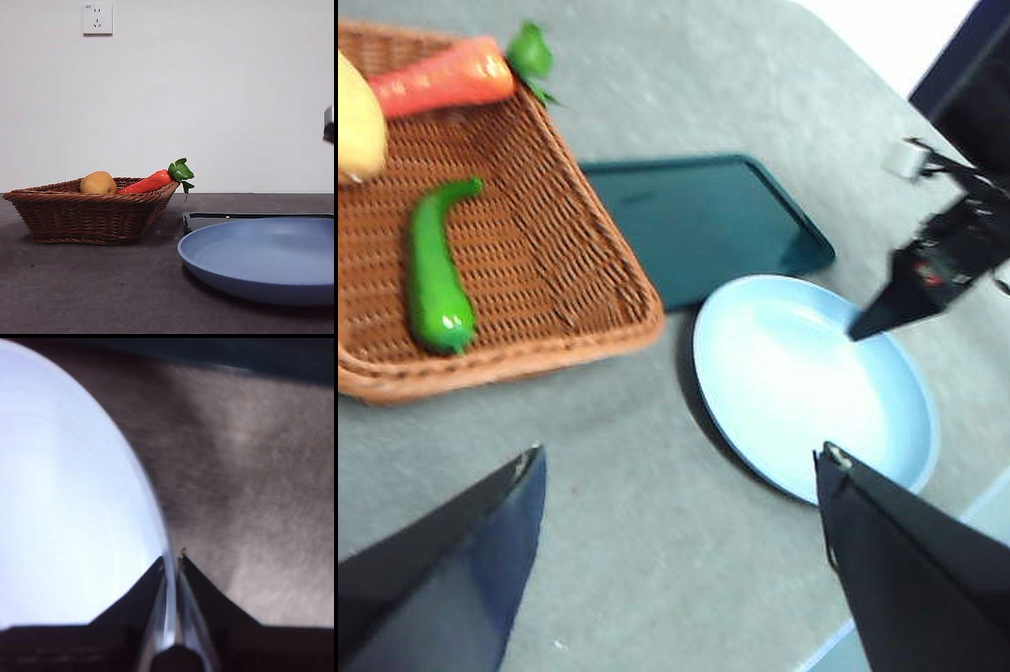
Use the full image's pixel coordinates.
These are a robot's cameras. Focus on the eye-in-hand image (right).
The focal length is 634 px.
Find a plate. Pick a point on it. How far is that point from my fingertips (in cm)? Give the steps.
Where the fingertips would meet: pixel (683, 465), depth ≈ 13.3 cm
Plate: pixel (798, 386), depth ≈ 49.6 cm
Ahead = object depth - fingertip depth = 49.6 - 13.3 = 36.3 cm
Right of the fingertips ≈ 9.0 cm
Down from the fingertips ≈ 1.2 cm
Total distance = sqrt(ahead^2 + right^2 + down^2) = sqrt(36.3^2 + 9.0^2 + 1.2^2) = 37.4 cm
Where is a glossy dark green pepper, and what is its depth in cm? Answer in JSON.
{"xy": [439, 273], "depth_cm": 35.4}
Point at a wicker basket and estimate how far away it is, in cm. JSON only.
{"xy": [477, 358], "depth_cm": 30.5}
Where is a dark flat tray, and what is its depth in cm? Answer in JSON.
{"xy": [701, 223], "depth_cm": 56.9}
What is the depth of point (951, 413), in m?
0.567
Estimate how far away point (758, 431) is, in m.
0.448
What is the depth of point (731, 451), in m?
0.426
